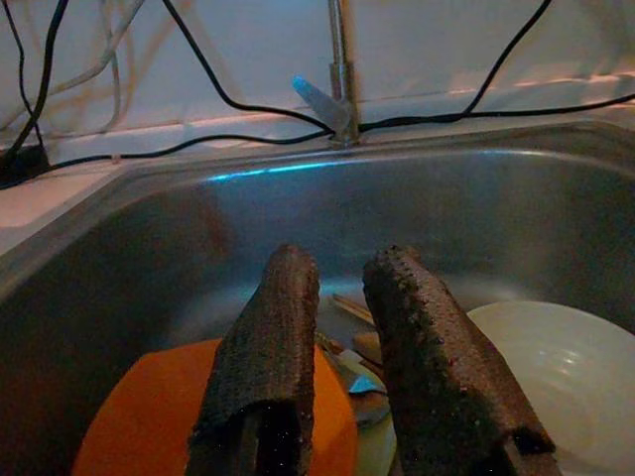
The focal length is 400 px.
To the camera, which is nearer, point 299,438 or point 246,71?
point 299,438

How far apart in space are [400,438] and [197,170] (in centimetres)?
41.9

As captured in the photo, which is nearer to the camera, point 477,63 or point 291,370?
point 291,370

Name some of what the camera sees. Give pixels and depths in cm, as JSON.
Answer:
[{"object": "white plate", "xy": [566, 367], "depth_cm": 31.3}]

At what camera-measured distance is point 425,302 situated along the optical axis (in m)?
0.07

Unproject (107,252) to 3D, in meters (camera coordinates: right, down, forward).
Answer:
(-0.192, 0.018, 0.362)

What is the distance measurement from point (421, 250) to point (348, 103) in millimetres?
182

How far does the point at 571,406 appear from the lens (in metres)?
0.29

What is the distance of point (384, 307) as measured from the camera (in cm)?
8.7

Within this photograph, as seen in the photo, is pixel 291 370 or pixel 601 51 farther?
pixel 601 51

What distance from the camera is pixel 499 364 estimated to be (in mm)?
65

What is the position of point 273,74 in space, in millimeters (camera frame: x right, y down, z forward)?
(-53, -189, 472)

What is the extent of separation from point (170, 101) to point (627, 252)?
505mm

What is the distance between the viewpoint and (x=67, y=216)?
365 mm

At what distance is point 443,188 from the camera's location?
42.0 cm

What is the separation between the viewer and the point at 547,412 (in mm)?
293

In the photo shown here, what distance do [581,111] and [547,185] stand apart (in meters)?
0.15

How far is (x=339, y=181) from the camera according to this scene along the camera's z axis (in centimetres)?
43.1
